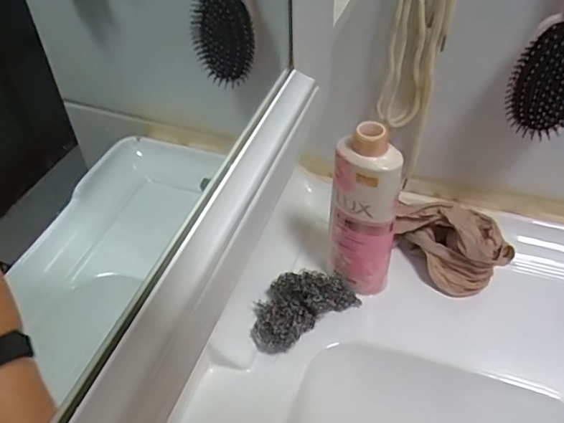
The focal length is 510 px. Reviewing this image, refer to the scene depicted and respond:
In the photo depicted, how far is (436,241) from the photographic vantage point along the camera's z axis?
22.51 inches

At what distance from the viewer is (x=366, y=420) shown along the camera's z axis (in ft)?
1.717

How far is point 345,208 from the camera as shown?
49.4 cm

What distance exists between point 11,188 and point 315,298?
133.6 centimetres

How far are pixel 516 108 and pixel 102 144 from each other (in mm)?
568

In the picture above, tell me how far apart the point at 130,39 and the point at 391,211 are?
1.260 feet

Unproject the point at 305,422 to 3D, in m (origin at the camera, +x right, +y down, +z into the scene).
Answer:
(0.024, 0.216, 0.527)

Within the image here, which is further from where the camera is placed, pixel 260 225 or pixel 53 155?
pixel 53 155

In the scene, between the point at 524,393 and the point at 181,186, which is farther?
the point at 181,186

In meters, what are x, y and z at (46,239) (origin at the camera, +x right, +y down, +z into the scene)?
(-0.275, 0.032, 0.601)

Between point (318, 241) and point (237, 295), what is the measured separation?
0.122 meters

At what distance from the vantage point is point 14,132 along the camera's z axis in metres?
1.485

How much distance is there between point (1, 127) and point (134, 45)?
1037mm

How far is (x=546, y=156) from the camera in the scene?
1.709 feet

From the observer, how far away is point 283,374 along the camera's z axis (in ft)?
1.714

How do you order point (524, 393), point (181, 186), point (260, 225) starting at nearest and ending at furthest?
point (524, 393) < point (260, 225) < point (181, 186)

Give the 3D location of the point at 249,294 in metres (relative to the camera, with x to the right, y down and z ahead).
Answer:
(-0.040, 0.103, 0.637)

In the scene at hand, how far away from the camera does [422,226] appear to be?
0.571 m

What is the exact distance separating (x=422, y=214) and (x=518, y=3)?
0.300m

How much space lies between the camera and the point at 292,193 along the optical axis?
631 mm

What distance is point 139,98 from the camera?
2.266 ft

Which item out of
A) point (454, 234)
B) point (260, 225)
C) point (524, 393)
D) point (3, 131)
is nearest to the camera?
point (524, 393)

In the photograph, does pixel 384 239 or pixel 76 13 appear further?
pixel 76 13
